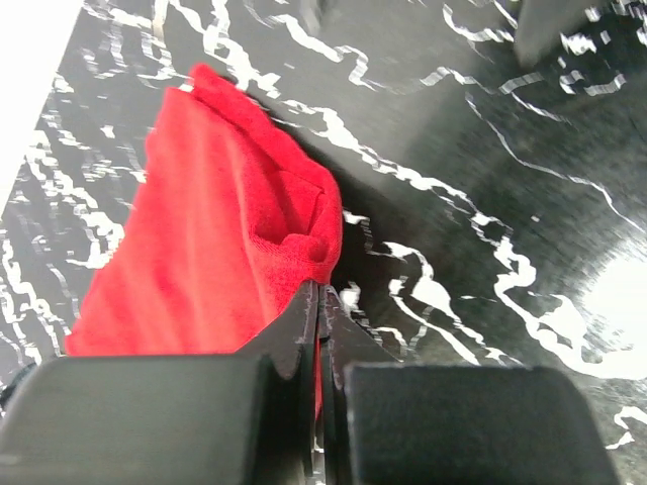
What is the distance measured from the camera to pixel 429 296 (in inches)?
8.20

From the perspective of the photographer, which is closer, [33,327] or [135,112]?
[135,112]

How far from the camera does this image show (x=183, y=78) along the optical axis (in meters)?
0.312

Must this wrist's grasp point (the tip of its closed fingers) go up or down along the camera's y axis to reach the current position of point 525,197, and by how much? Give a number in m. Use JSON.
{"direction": "up", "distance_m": 0.042}

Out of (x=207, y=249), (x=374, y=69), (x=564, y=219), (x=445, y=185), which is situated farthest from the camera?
(x=207, y=249)

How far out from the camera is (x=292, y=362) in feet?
0.251

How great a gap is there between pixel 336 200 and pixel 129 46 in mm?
270

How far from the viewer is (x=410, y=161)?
0.215 m

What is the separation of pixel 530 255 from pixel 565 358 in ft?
0.160

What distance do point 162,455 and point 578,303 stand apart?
0.192 metres

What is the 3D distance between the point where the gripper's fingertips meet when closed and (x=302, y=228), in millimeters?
80

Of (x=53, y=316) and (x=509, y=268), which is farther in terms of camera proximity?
(x=53, y=316)

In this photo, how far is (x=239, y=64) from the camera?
0.282 metres

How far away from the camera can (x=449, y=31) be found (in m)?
0.206

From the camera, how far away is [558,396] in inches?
1.29

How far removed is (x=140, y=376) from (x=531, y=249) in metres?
0.189

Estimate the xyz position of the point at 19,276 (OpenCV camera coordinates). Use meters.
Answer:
(-0.348, 0.034, 0.444)

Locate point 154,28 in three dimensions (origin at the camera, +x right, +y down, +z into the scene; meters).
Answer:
(-0.146, -0.186, 0.333)

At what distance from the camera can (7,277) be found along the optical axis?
1.503ft

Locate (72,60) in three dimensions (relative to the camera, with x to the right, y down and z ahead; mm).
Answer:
(-259, -191, 400)

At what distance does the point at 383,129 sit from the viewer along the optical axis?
0.224 meters

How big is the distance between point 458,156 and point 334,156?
0.074 meters

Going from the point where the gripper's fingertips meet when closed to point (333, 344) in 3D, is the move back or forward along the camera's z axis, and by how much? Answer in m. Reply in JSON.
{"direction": "back", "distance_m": 0.060}

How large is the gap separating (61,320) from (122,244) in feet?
0.571

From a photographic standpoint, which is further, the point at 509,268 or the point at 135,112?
the point at 135,112

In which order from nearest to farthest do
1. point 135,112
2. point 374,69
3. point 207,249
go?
point 374,69 < point 207,249 < point 135,112

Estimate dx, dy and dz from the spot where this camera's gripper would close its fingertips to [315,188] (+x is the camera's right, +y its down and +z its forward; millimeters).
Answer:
(-3, -53, 81)
